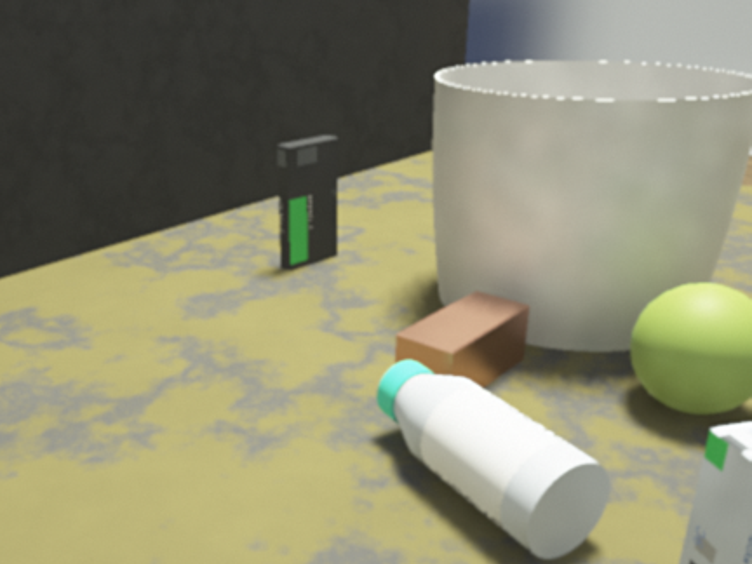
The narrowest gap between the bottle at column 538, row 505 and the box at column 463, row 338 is 1.2 centimeters.
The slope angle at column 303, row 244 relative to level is 90°.
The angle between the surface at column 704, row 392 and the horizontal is 73°.
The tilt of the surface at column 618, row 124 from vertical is 0°.
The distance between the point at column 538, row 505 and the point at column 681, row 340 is 14.2 centimeters.
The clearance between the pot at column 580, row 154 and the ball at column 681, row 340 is 2.9 centimeters.
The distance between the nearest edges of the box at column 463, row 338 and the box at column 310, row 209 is 17.6 centimeters.
